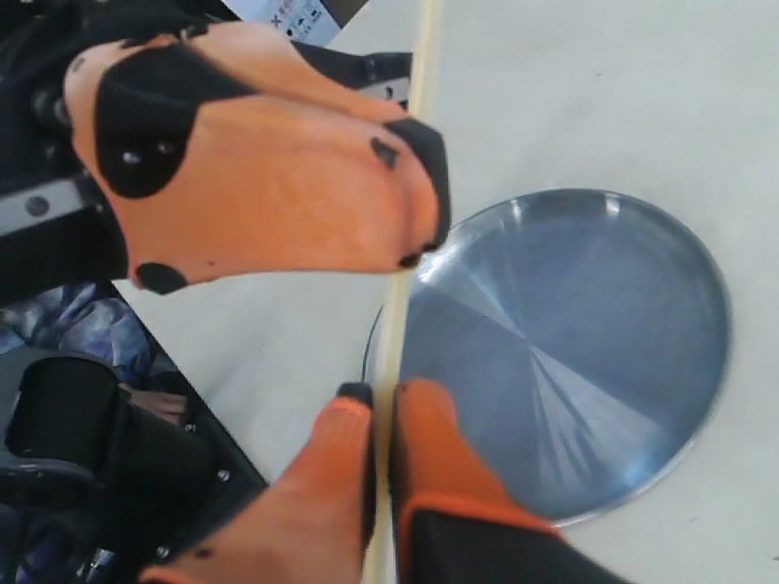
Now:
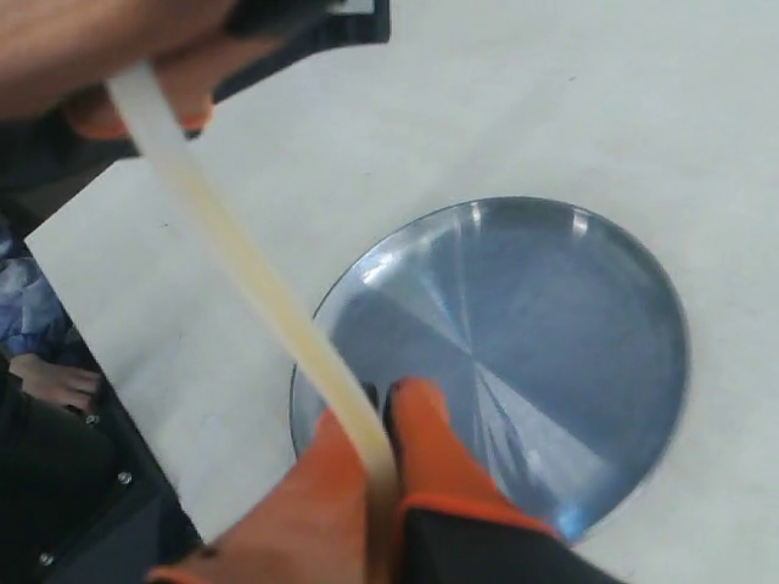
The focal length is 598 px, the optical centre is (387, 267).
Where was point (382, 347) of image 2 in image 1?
[442, 340]
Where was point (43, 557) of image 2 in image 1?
[160, 550]
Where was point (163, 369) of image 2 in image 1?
[247, 378]
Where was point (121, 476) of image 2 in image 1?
[220, 474]
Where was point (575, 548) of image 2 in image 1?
[635, 503]
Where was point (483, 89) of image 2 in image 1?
[516, 94]
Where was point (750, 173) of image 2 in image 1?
[778, 143]
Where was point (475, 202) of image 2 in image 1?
[515, 199]
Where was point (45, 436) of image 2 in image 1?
[154, 439]
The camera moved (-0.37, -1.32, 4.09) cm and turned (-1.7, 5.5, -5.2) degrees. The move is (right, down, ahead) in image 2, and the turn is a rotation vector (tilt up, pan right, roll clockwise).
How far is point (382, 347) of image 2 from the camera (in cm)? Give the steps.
Match in image 1: (442, 340)
Lens distortion: small
Without the rotation = (442, 340) rotated by (1.7, -5.5, 5.2) degrees = (378, 324)
Parallax in y = 324 − 347 = -23 px
Pixels from centre = 324 − 267 = 57 px
Depth = (focal length × move down − pixels from centre × move ahead) ÷ parallax = (598 × (-1.32) − 57 × 4.09) ÷ (-23) = (-789.36 − 233.13) ÷ (-23) = -1022.49 ÷ (-23) = 44.5 cm
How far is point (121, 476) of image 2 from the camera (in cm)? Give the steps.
Match in image 1: (220, 474)
Lens distortion: small
Without the rotation = (220, 474) rotated by (1.7, -5.5, 5.2) degrees = (140, 442)
Parallax in y = 442 − 476 = -34 px
Pixels from centre = 442 − 267 = 175 px
Depth = (focal length × move down − pixels from centre × move ahead) ÷ parallax = (598 × (-1.32) − 175 × 4.09) ÷ (-34) = (-789.36 − 715.75) ÷ (-34) = -1505.11 ÷ (-34) = 44.3 cm
